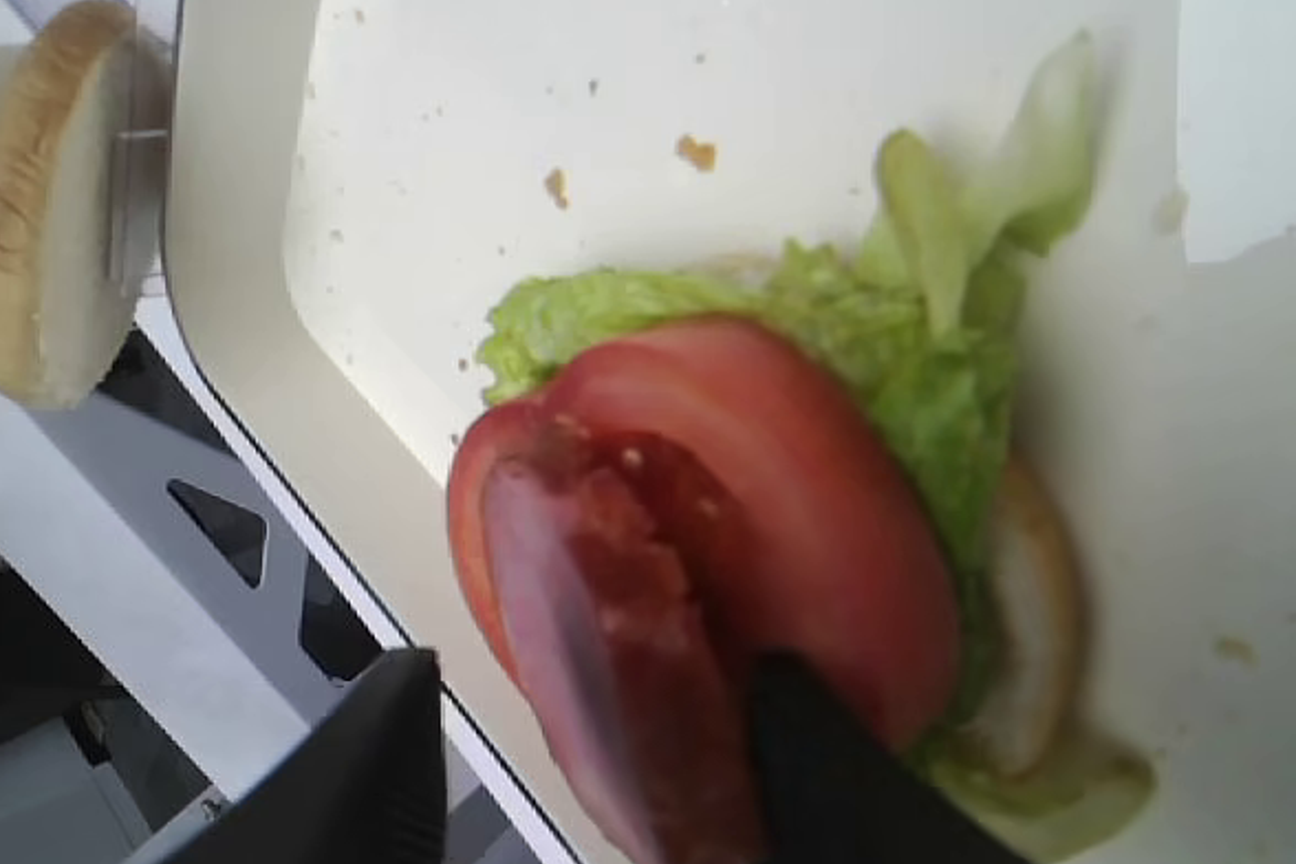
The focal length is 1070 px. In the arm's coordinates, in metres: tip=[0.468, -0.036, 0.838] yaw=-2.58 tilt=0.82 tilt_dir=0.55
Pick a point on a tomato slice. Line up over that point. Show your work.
Tomato slice: pixel (812, 492)
Going straight down, the gripper lands at: (892, 564)
Offset right in the image: about 0.011 m, ignoring height (the point only appears left of the landing spot because of the viewpoint)
Offset up in the image: about 0.026 m
Image right, in the arm's axes = (cos(yaw), sin(yaw)) = (cos(-2.58), sin(-2.58)) = (-0.846, -0.533)
Image up, in the arm's axes = (-sin(yaw), cos(yaw)) = (0.533, -0.846)
Move = offset right * image right + offset up * image up = 0.011 * (-0.846, -0.533) + 0.026 * (0.533, -0.846) = (0.005, -0.028) m
Target = tip + move = (0.468, -0.036) + (0.005, -0.028) = (0.473, -0.064) m
Distance to move = sqrt(0.005^2 + (-0.028)^2) = 0.028 m
Lined up to begin with (within 0.02 m)? 0.028 >= 0.02, so no
